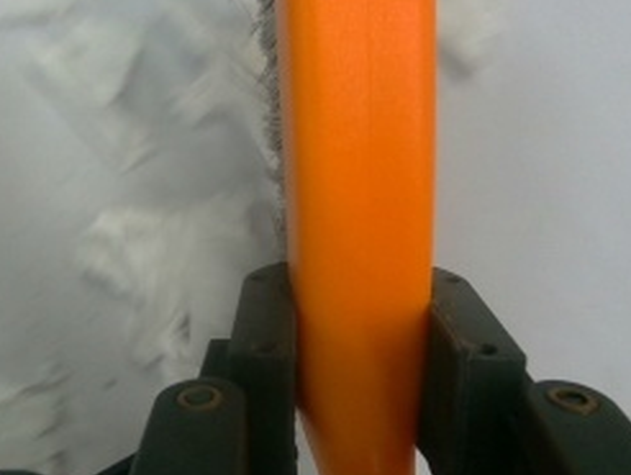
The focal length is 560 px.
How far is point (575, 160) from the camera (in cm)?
19.1
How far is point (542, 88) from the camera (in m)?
0.19
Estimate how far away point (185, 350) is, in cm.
17.2
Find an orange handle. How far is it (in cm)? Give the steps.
Location: (355, 258)
Edge pixels: (292, 280), (433, 279)
Size in pixels = √((433 − 292)² + (280 − 279)²) = 141 px
Real size ≈ 2.3 cm
Distance = focal length × real size / size in pixels = 560 × 2.3 / 141 = 9.1 cm
